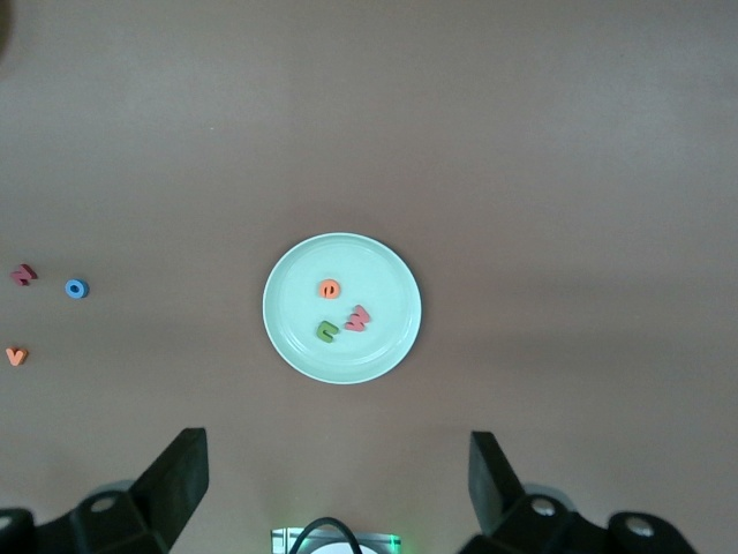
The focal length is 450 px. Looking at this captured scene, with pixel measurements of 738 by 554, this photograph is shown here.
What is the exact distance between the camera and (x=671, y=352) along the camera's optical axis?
1.907 ft

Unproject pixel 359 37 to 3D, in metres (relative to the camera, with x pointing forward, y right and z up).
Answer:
(0.502, -0.014, 0.273)

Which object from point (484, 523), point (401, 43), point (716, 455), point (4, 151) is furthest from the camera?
point (716, 455)

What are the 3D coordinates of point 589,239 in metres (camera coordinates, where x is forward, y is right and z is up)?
(0.550, 0.270, 0.049)

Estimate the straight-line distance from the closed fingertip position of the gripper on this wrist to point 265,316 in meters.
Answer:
0.415

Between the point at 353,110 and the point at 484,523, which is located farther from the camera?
the point at 353,110

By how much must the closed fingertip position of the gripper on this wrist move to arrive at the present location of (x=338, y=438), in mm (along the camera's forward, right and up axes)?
(463, -36, -164)

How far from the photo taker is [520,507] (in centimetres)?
10.5

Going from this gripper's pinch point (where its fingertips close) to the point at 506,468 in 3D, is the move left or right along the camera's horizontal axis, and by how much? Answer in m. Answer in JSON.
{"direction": "right", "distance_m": 0.048}

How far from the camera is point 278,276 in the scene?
0.557m

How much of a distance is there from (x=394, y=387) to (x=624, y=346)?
307mm

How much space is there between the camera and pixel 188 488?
13.2cm

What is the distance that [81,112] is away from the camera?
1.738ft

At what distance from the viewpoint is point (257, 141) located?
533 mm

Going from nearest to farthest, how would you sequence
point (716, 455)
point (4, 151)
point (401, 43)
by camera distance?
point (401, 43) → point (4, 151) → point (716, 455)

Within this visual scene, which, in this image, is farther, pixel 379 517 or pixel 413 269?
pixel 379 517

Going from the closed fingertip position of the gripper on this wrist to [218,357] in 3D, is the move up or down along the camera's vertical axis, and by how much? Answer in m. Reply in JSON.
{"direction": "down", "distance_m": 0.046}

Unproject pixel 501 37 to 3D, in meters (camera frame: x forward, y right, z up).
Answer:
(0.498, 0.145, 0.271)

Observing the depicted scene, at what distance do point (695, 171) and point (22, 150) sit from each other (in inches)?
32.11

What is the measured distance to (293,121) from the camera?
0.526 meters

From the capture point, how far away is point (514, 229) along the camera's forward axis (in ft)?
1.802

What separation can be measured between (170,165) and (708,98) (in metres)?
0.638

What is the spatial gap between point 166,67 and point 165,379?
399 mm

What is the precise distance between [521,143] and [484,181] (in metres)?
0.060

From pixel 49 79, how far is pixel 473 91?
1.635 feet

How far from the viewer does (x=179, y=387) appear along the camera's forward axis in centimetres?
61.6
